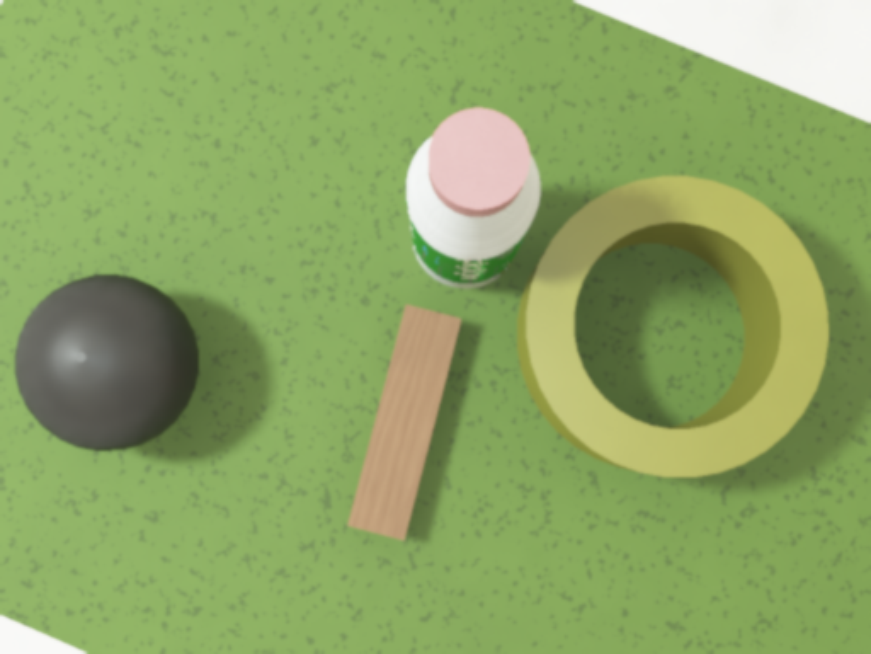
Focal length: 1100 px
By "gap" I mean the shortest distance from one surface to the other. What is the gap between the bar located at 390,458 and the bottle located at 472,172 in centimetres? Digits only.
1.3
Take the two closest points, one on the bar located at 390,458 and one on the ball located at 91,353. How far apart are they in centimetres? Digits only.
7.0
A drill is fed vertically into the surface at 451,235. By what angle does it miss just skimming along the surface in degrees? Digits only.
19
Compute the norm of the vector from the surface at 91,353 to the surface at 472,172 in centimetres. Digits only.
15.4
